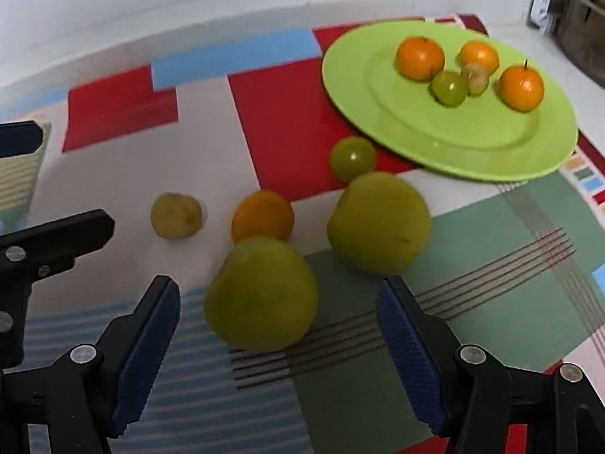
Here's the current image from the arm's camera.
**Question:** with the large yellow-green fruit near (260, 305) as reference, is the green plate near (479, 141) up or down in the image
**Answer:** up

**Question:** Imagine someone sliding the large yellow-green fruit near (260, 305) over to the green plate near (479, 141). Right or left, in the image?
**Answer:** right

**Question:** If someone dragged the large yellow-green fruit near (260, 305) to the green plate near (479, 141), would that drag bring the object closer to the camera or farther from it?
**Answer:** farther

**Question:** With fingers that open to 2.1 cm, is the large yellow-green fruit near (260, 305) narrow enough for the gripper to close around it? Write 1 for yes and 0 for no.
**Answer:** 0

